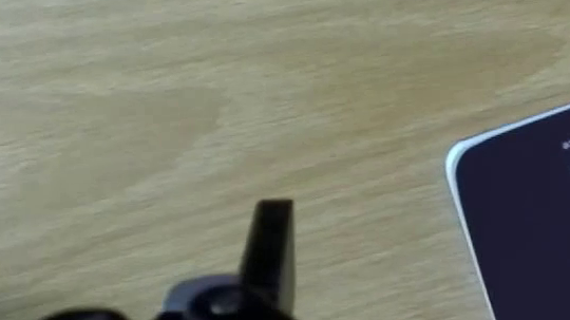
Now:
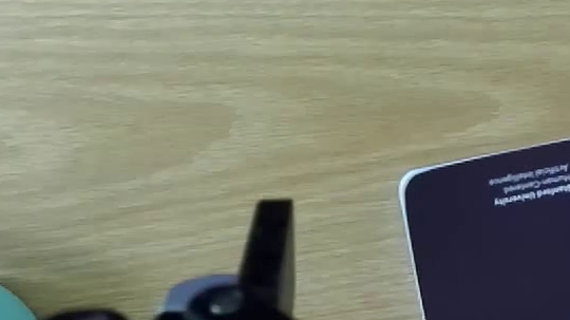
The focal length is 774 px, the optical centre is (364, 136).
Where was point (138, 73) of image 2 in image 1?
[89, 61]
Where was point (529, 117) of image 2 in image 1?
out of view
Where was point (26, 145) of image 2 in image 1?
out of view
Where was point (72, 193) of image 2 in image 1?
[28, 227]
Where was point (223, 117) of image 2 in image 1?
[207, 105]
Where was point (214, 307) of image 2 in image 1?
on the gripper
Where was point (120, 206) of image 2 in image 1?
[92, 235]
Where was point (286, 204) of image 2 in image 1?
on the gripper
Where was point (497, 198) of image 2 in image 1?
out of view
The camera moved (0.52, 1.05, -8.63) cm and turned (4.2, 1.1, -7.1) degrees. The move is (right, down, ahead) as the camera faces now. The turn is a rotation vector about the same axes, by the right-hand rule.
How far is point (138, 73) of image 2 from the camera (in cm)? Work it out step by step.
Same point in image 1: (89, 61)
Lens distortion: small
Without the rotation = (89, 61) rotated by (-4.2, -1.1, 7.1) degrees = (82, 83)
Shift in x = 82 − 138 = -56 px
Pixels from centre = 82 − 364 = -282 px
Depth = (focal length × move right − pixels from centre × move ahead) ÷ shift = (774 × 0.52 − (-282) × (-8.63)) ÷ (-56) = (402.48 − 2433.66) ÷ (-56) = -2031.18 ÷ (-56) = 36.3 cm
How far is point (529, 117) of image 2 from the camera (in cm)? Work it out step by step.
Same point in image 1: out of view, so can't triangulate
Estimated depth ≈ 37.3 cm
